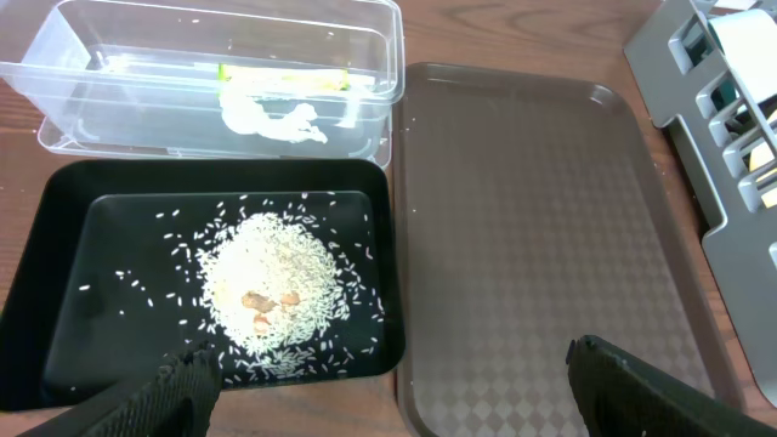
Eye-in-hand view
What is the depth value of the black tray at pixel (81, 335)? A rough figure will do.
0.29 m
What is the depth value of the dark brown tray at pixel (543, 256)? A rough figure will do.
0.38 m
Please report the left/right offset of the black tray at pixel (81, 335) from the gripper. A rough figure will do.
Left by 0.23 m
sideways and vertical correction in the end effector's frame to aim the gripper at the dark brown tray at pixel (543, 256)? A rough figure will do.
Right by 0.15 m; down by 0.13 m
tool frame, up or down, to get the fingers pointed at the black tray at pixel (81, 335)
Down
